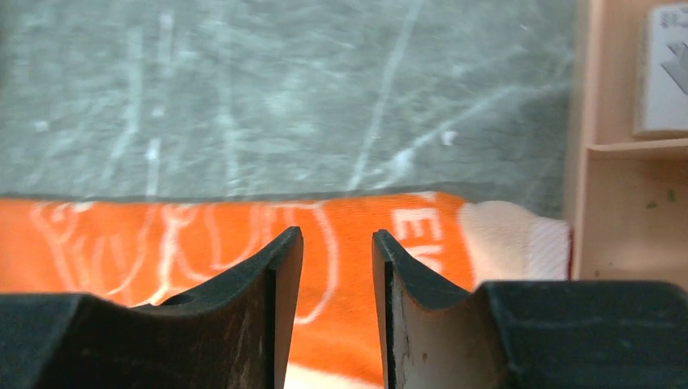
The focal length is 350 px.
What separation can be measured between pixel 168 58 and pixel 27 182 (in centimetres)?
24.7

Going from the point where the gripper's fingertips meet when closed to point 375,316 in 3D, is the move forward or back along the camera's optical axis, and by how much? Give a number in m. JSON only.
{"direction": "forward", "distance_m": 0.079}

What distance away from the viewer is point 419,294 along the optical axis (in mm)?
76

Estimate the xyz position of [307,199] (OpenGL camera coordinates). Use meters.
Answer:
(-0.032, -0.005, -0.261)

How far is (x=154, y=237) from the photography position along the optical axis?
30.3cm

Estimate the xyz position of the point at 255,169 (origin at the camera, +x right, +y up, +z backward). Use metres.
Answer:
(-0.075, 0.018, -0.278)

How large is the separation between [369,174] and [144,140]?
0.738ft

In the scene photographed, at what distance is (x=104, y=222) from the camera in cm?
32.6

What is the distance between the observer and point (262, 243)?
0.262 m

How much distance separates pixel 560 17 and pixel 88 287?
0.446 metres

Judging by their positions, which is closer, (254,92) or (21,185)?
(254,92)

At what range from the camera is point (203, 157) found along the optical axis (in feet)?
0.979

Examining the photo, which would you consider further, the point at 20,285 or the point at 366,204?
the point at 20,285

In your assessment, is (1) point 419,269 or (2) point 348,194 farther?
(2) point 348,194

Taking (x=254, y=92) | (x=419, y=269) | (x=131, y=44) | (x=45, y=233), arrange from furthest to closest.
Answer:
(x=45, y=233) → (x=131, y=44) → (x=254, y=92) → (x=419, y=269)

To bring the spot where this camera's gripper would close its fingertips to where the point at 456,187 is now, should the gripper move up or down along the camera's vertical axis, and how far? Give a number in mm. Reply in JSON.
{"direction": "up", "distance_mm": 22}

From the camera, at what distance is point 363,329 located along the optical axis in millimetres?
231

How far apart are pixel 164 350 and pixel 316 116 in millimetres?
223

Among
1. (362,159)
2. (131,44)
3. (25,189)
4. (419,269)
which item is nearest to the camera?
(419,269)

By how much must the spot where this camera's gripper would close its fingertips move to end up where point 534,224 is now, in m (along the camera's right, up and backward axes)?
(0.098, 0.003, -0.027)

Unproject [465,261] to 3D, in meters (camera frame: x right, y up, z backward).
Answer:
(0.067, -0.040, -0.206)

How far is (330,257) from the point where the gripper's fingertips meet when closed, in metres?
0.094

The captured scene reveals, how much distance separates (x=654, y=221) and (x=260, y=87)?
266mm

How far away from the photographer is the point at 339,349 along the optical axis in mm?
237

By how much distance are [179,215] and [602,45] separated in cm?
30.1

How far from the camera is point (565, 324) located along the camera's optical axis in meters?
0.032

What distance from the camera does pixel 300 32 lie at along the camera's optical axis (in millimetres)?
262
